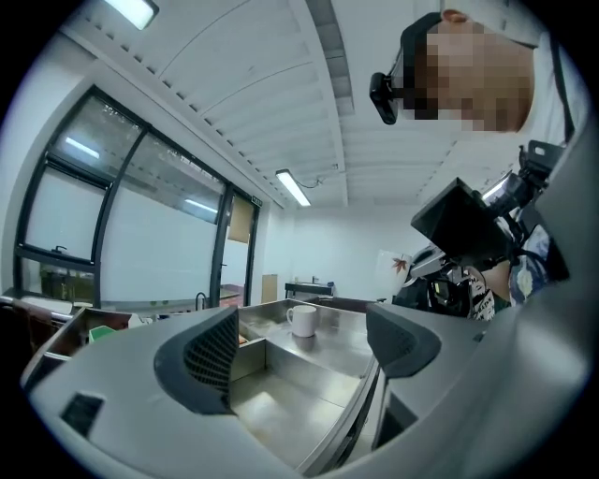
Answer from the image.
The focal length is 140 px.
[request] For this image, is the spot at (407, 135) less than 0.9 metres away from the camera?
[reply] No.
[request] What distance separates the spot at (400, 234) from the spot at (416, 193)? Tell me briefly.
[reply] ~1.03 metres
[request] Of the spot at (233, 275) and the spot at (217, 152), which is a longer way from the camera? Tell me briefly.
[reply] Probably the spot at (233, 275).
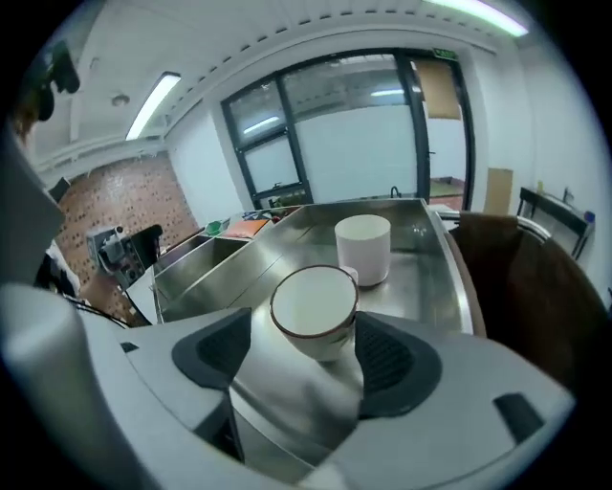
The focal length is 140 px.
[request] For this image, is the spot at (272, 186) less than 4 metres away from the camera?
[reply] Yes.
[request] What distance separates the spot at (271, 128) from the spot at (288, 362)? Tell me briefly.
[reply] ~2.36 metres
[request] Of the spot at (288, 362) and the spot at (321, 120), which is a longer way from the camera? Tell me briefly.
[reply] Probably the spot at (321, 120).
